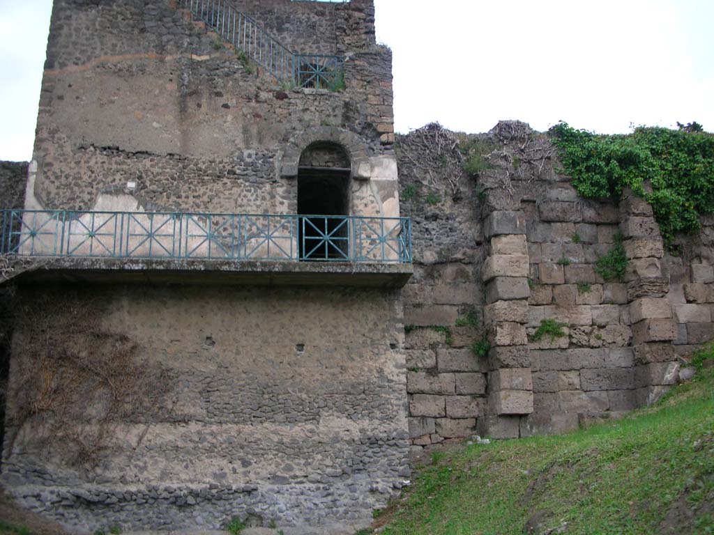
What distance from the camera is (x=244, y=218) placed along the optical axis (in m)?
11.4

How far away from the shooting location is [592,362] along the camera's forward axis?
12633 millimetres

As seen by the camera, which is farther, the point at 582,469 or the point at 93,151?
the point at 93,151

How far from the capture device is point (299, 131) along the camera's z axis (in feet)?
39.3

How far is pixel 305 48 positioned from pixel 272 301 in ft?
19.9

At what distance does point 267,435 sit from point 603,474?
15.2ft

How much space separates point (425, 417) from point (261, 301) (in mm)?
3119

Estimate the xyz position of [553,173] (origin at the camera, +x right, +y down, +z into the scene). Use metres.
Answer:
(3.37, -1.61, 13.45)

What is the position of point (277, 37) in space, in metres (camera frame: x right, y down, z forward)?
(-1.55, -4.47, 15.22)

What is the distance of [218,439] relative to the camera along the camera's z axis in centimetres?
1070

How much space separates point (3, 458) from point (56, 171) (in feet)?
13.3

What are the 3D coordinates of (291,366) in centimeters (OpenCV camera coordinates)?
(-93, 140, 1114)

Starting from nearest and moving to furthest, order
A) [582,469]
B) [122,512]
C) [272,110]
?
[582,469] → [122,512] → [272,110]

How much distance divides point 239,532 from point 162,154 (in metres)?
5.48

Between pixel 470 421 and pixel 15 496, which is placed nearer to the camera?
pixel 15 496

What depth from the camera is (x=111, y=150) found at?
1152 centimetres

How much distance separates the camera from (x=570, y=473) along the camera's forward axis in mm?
8727

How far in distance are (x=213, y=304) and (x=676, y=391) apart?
23.6ft

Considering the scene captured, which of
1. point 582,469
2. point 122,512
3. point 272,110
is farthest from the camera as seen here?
point 272,110

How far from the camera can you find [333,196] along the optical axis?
1387cm

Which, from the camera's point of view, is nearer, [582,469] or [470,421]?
[582,469]

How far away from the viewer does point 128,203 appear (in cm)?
1138

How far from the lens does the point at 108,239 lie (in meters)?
11.1
